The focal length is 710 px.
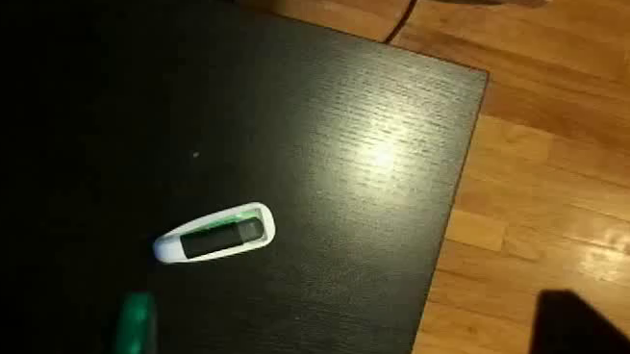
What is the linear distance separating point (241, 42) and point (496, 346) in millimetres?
992

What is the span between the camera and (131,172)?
0.607m

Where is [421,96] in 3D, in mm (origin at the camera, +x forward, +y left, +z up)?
(647, -91, 69)

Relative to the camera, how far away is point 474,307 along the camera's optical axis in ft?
4.606

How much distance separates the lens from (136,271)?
23.89 inches

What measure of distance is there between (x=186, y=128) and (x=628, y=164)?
110.0 cm

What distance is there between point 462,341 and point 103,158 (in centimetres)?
98.2

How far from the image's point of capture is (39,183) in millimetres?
593

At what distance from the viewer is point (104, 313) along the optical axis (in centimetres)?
60.1

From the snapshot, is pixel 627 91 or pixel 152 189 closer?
pixel 152 189

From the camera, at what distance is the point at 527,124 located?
143.7 centimetres

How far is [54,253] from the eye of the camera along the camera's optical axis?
0.595 metres

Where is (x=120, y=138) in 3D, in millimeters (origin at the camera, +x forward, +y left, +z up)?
(606, 170, 35)

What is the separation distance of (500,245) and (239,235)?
0.960m

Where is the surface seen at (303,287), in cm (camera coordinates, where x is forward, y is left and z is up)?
(62.9, 1.1, -9.8)

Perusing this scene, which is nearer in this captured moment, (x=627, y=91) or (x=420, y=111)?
(x=420, y=111)

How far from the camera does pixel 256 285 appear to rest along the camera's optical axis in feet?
2.044

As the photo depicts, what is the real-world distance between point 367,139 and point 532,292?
90.1 cm

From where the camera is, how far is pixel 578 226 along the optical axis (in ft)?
4.718

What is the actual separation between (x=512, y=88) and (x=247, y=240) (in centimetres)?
100.3
